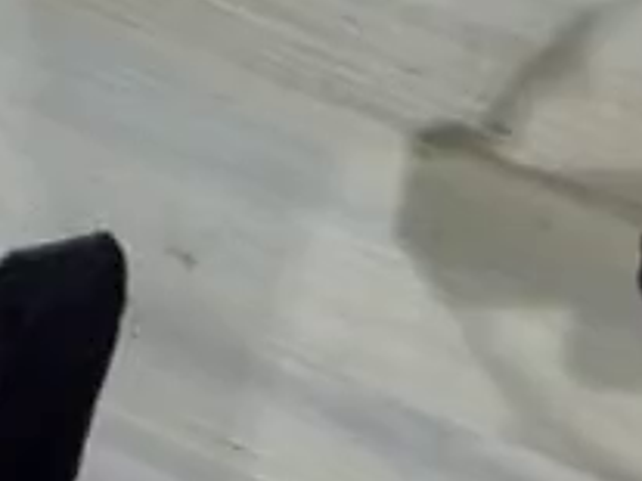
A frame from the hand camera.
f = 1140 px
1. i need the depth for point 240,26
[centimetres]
Roughly 40.6 centimetres.
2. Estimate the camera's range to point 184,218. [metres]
Maybe 0.427 metres.
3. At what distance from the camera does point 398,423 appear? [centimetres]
42.0 centimetres from the camera.
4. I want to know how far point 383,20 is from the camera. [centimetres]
Somewhere near 39.1 centimetres.
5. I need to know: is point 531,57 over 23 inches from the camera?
no
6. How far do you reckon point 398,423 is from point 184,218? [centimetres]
Somewhere around 11.0 centimetres.
